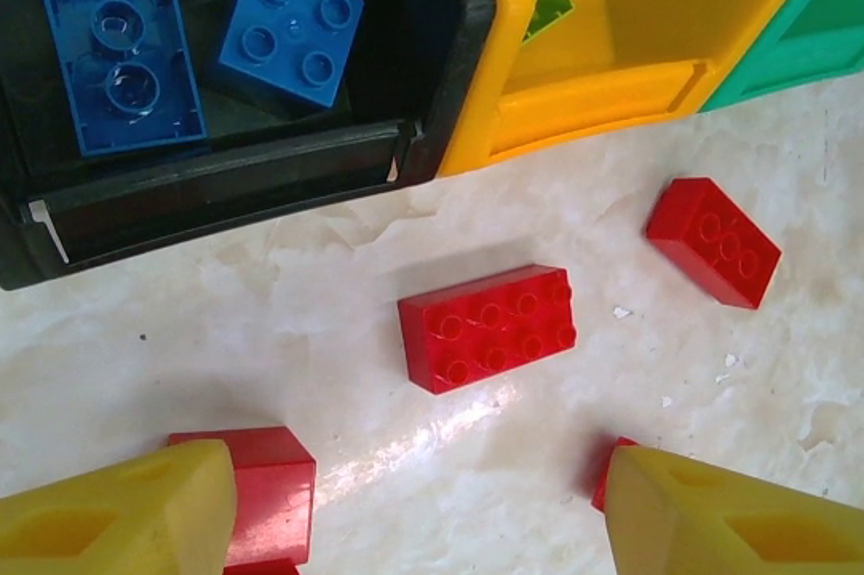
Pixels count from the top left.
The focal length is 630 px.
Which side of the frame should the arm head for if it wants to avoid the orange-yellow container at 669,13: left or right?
Left
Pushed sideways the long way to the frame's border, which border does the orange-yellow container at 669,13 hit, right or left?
Left
